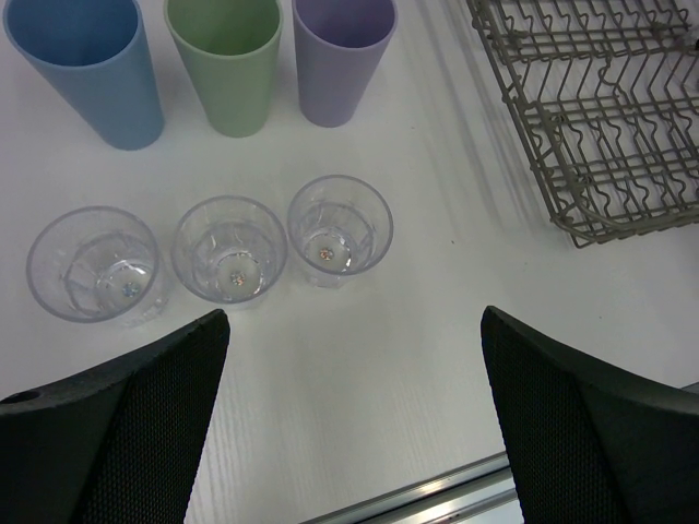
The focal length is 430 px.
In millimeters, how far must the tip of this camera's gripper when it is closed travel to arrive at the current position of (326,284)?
251

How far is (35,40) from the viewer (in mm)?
313

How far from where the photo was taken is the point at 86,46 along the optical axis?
1.161 feet

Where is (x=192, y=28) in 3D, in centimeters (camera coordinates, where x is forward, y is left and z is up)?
(35.2, 13.6, 19.5)

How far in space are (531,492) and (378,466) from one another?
29.2cm

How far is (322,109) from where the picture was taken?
42.3 cm

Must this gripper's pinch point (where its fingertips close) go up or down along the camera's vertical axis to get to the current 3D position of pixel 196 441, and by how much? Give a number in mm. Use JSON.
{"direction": "down", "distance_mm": 32}

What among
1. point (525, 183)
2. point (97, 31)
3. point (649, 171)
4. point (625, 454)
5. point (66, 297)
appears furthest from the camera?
point (649, 171)

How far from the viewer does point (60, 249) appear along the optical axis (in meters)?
0.311

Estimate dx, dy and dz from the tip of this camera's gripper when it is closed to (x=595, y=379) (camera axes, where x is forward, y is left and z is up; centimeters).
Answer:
(-6.6, -4.9, -0.4)

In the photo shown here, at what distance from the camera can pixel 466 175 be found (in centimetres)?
47.1

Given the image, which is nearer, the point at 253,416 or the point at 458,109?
the point at 253,416

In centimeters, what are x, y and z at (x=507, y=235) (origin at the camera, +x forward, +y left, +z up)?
(45.9, -16.3, 3.0)

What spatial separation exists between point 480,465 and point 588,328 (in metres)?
0.185

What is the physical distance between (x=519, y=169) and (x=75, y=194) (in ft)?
1.496

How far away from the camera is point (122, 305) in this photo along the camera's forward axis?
0.368m

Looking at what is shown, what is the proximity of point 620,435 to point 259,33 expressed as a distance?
39.5 centimetres

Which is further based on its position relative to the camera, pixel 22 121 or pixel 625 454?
pixel 22 121

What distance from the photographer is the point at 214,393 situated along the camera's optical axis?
0.135 metres

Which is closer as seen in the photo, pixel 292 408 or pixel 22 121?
pixel 292 408

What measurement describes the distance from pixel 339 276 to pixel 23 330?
26.5 cm

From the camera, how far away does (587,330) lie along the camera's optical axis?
1.460 ft

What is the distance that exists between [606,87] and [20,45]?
614mm

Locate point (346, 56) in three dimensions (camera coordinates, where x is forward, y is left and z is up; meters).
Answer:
(0.341, 0.007, 0.166)

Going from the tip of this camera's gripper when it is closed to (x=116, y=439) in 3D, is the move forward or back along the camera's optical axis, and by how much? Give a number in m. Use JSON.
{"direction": "back", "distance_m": 0.068}

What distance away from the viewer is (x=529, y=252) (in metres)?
0.458

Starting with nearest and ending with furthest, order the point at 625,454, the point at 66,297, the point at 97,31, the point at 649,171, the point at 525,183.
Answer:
the point at 625,454 → the point at 66,297 → the point at 97,31 → the point at 525,183 → the point at 649,171
